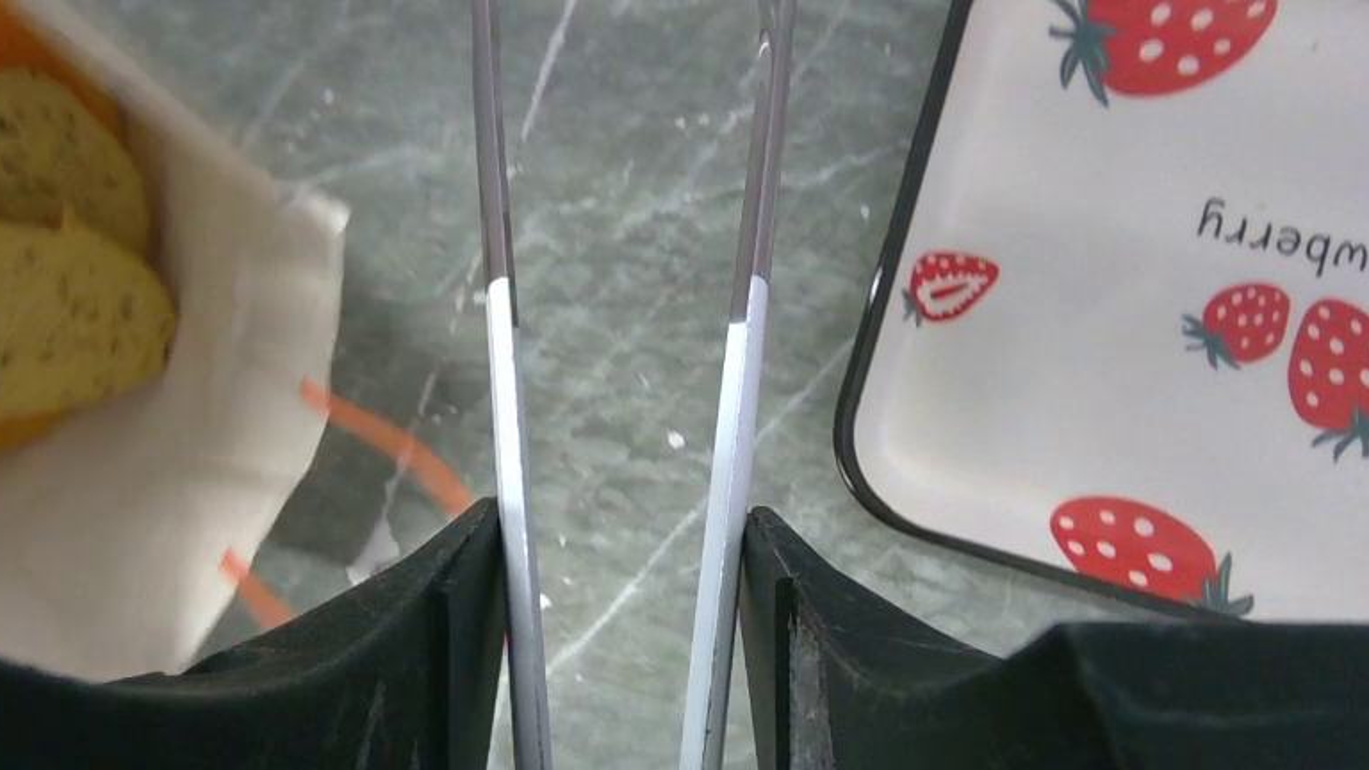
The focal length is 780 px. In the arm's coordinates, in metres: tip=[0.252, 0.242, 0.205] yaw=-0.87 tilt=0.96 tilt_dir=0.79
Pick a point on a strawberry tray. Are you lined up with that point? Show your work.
Strawberry tray: at (1120, 419)
Going straight down, the gripper lands at: (701, 501)
Error right in the image ~ 0.177 m
Error up in the image ~ 0.034 m
Image right, in the arm's axes = (cos(yaw), sin(yaw)) = (cos(-0.87), sin(-0.87)) = (0.645, -0.764)
Image up, in the arm's axes = (-sin(yaw), cos(yaw)) = (0.764, 0.645)
Move = error right * image right + error up * image up = 0.177 * (0.645, -0.764) + 0.034 * (0.764, 0.645) = (0.140, -0.113) m
New position = tip + move = (0.252, 0.242) + (0.140, -0.113) = (0.392, 0.129) m
Length of the move = sqrt(0.140**2 + (-0.113)**2) = 0.180 m
Lined up (within 0.02 m)? 0.180 >= 0.02, so no
